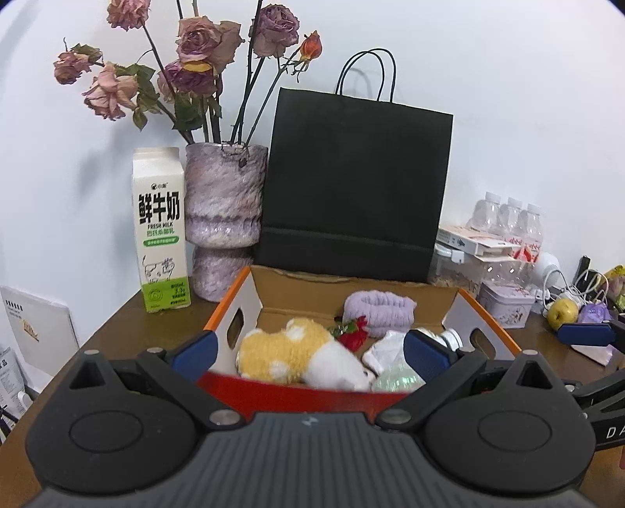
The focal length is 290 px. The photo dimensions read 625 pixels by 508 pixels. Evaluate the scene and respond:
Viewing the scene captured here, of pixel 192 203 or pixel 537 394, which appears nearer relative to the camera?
pixel 537 394

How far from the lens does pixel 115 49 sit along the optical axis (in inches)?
15.12

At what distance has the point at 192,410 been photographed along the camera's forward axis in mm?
60

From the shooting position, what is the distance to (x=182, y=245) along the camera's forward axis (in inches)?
15.02

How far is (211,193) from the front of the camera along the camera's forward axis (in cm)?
37.0

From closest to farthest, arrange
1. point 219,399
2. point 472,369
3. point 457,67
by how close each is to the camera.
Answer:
1. point 472,369
2. point 219,399
3. point 457,67

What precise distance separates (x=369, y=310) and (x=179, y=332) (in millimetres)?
252

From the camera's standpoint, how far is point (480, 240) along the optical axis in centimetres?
38.9

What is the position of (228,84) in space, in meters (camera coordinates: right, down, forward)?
(-0.146, -0.310, 0.433)

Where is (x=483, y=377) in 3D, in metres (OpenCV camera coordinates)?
(0.057, 0.039, 0.079)

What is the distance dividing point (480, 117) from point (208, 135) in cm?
49.0

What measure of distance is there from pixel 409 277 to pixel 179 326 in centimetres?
33.9

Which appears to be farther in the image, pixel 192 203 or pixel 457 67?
pixel 457 67

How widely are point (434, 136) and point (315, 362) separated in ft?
1.082

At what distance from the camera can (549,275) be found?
46.8cm

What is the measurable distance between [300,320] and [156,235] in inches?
8.86

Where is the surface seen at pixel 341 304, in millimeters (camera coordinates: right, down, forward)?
(44, 64, 424)

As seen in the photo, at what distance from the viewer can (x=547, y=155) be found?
1.508ft

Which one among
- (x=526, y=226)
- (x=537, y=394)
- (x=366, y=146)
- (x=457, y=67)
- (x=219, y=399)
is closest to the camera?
(x=537, y=394)

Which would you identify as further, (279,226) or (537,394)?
(279,226)

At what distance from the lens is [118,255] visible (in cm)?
53.2

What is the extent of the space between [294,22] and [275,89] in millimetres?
186

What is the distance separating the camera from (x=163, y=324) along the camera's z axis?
36.1cm
